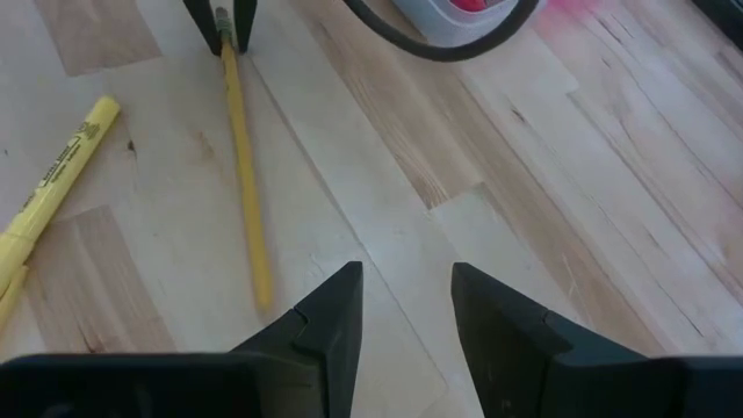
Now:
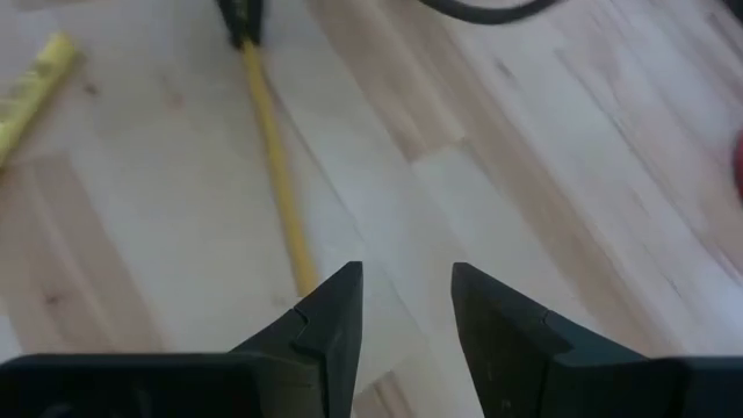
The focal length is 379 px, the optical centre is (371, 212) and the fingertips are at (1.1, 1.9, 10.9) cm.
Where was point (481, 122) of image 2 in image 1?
[497, 166]
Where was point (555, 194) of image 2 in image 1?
[569, 233]
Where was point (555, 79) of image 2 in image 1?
[568, 121]
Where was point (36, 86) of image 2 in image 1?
[84, 146]
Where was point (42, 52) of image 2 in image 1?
[90, 115]
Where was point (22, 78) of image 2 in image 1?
[73, 140]
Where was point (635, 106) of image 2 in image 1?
[646, 142]
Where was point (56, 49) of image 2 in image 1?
[102, 111]
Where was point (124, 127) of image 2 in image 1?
[161, 180]
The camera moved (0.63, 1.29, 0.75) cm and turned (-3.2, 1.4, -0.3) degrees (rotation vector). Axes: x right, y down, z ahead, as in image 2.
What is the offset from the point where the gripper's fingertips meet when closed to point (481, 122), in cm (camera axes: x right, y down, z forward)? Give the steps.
Same point in image 1: (497, 166)
Lens distortion: small
With the camera's turn undone = (497, 166) rotated by (3.2, -1.4, 0.3) degrees = (488, 145)
Disparity in y = 145 - 122 = 23 px
Pixels from centre = 145 - 212 = -67 px
Depth = (focal length * move down - pixels from centre * move ahead) / disparity = (379 * 1.29 - (-67) * 0.75) / 23 = (488.91 - (-50.25)) / 23 = 539.16 / 23 = 23.4 cm
Right of the camera = (x - centre x) * depth / focal length = (481 - 371) * 23.4 / 379 = 6.8 cm
Down from the camera = (y - centre y) * depth / focal length = (122 - 212) * 23.4 / 379 = -5.6 cm
From the fingertips = (right, down, depth) - fingertips = (6.8, -5.6, 23.4) - (1.1, 1.9, 10.9) = (5.7, -7.5, 12.5) cm
Would the fingertips close on that exact spot? no
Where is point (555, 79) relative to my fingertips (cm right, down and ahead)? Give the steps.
Same point in image 1: (568, 121)
Lens distortion: small
With the camera's turn undone = (568, 121) rotated by (3.2, -1.4, 0.3) degrees = (560, 101)
Disparity in y = 101 - 79 = 22 px
Pixels from centre = 101 - 212 = -111 px
Depth = (focal length * move down - pixels from centre * move ahead) / disparity = (379 * 1.29 - (-111) * 0.75) / 22 = (488.91 - (-83.25)) / 22 = 572.16 / 22 = 26.0 cm
Right of the camera = (x - centre x) * depth / focal length = (555 - 371) * 26.0 / 379 = 12.6 cm
Down from the camera = (y - centre y) * depth / focal length = (79 - 212) * 26.0 / 379 = -9.1 cm
From the fingertips = (right, down, depth) - fingertips = (12.6, -9.1, 26.0) - (1.1, 1.9, 10.9) = (11.5, -11.0, 15.1) cm
Would the fingertips close on that exact spot? no
